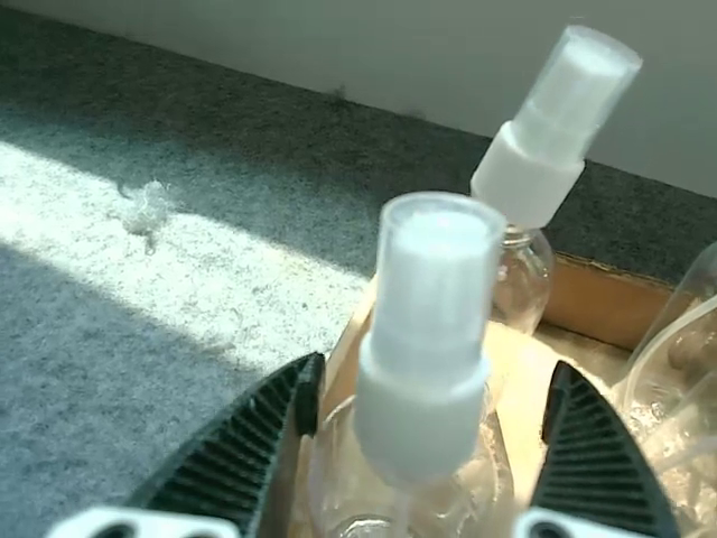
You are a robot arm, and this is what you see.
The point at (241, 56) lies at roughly 39 centimeters from the camera.
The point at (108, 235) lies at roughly 27 centimeters from the camera.
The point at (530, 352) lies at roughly 23 centimeters from the camera.
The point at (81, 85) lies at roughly 37 centimeters from the camera.
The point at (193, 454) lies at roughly 8 centimeters from the camera.
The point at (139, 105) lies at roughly 36 centimeters from the camera.
